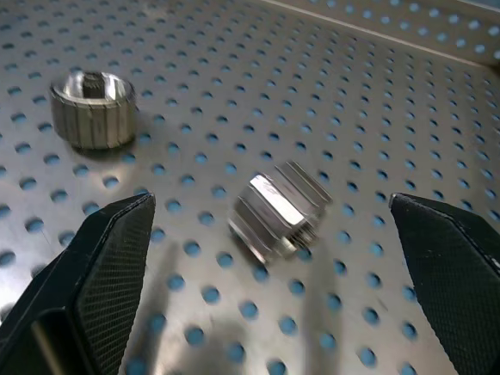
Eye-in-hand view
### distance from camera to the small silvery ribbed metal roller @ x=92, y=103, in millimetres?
147mm.

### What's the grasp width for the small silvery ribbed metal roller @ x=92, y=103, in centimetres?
3.7cm.

